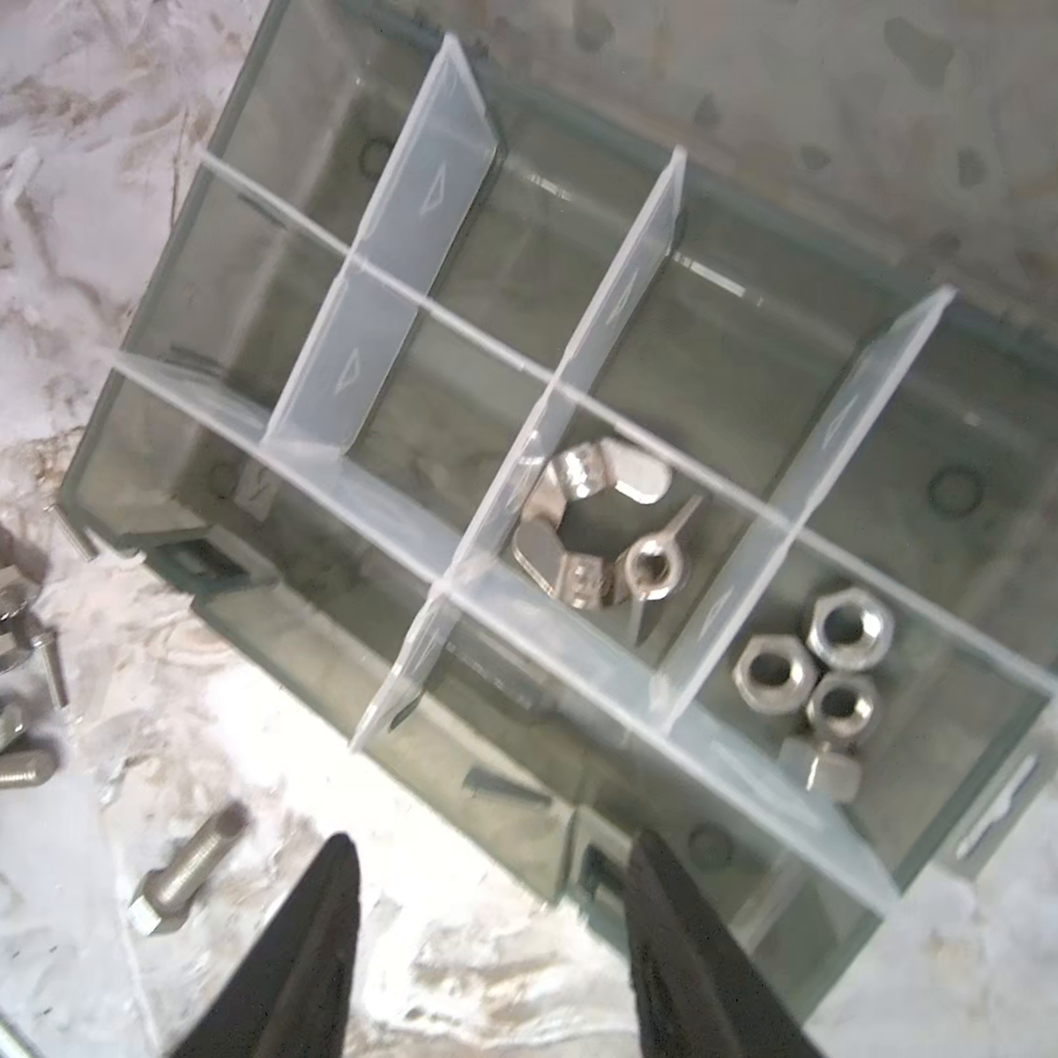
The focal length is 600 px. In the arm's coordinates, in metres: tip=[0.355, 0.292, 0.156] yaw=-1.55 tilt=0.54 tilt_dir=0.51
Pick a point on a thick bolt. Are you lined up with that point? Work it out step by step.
Thick bolt: pixel (3, 589)
Going straight down, the gripper lands at: (585, 669)
Error right in the image ≈ -0.264 m
Error up in the image ≈ 0.024 m
Image right, in the arm's axes = (cos(yaw), sin(yaw)) = (cos(-1.55), sin(-1.55)) = (0.021, -1.000)
Image up, in the arm's axes = (-sin(yaw), cos(yaw)) = (1.000, 0.021)
Move = error right × image right + error up × image up = -0.264 × (0.021, -1.000) + 0.024 × (1.000, 0.021) = (0.018, 0.265) m
Target = tip + move = (0.355, 0.292) + (0.018, 0.265) = (0.373, 0.557) m
Length of the move = √(0.018² + 0.265²) = 0.266 m
Lined up (within 0.02 m)? 0.266 ≥ 0.02, so no
